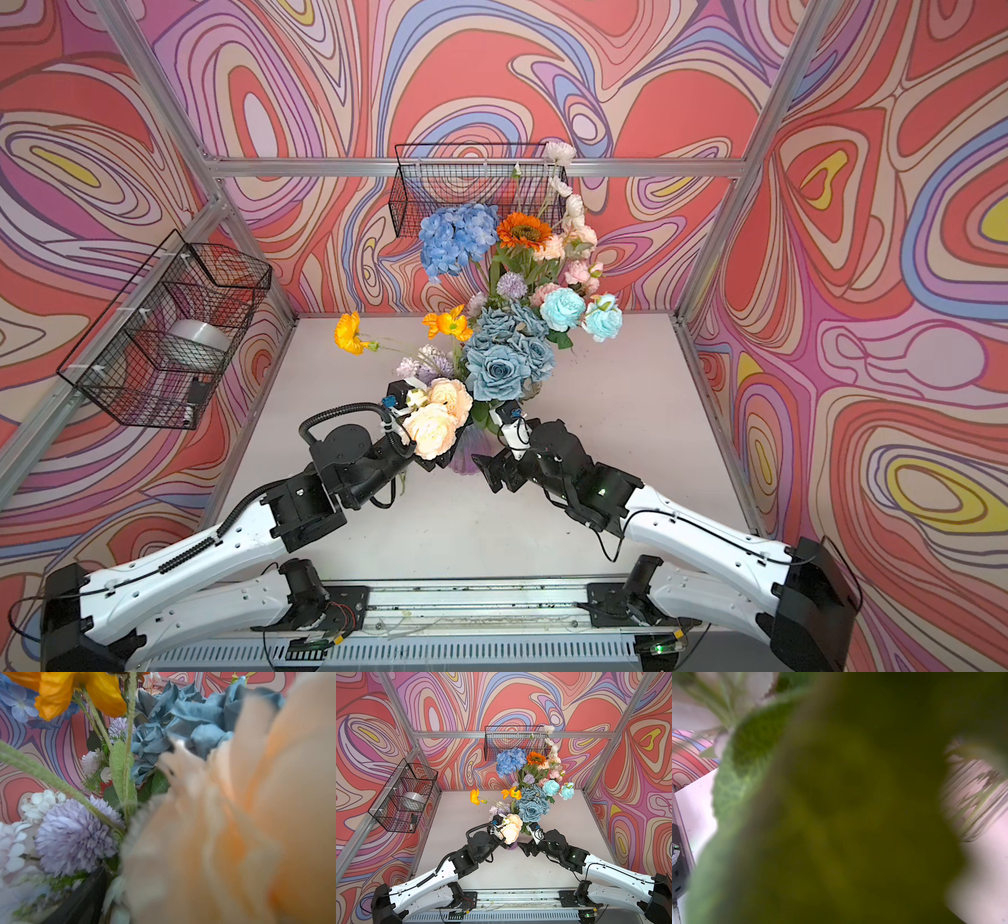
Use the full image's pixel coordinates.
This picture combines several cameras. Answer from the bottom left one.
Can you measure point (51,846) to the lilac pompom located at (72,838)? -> about 14 mm
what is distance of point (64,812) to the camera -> about 103 mm
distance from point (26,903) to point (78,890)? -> about 43 mm
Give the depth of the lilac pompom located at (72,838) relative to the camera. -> about 100 mm
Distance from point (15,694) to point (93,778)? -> about 137 mm
